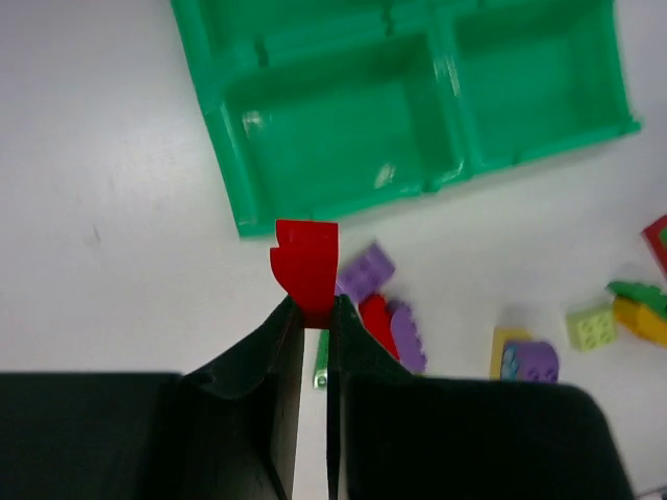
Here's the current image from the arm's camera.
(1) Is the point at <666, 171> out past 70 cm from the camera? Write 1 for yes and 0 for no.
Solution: 0
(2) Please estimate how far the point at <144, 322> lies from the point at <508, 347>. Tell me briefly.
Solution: Best guess: 32.8 cm.
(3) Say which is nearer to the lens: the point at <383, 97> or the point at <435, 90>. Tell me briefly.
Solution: The point at <435, 90>.
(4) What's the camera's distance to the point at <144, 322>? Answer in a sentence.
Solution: The camera is 36.4 cm from the point at <144, 322>.
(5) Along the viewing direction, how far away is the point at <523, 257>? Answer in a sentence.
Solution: I'd say 39.0 cm.
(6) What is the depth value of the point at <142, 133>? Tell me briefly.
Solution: 34.4 cm, roughly.
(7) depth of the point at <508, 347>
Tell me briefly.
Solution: Roughly 36.6 cm.
